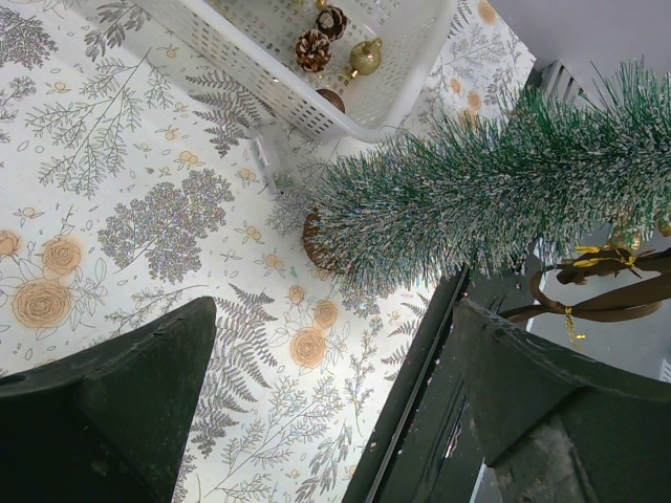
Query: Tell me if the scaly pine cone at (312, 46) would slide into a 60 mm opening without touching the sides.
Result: Yep.
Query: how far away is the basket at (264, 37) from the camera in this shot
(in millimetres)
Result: Approximately 463 mm.
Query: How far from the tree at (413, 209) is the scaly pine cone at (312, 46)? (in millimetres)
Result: Approximately 251 mm.
